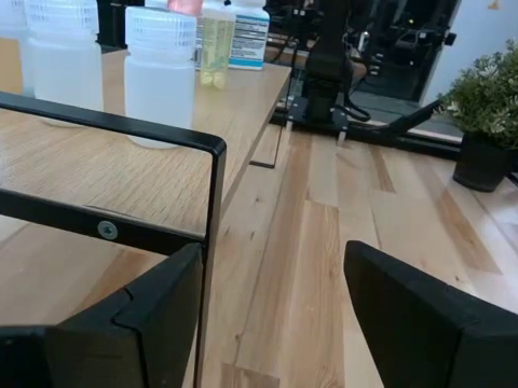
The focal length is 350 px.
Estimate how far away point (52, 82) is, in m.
0.17
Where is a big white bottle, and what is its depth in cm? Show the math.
Location: (60, 19)
Endpoints: (32, 58), (100, 52)
Apparent size = √((100 − 32)² + (58 − 52)²) = 68 px
True size ≈ 3.1 cm
Depth = focal length × true size / apparent size = 350 × 3.1 / 68 = 16.0 cm
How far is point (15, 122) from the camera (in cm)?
18.0
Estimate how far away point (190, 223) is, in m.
0.12
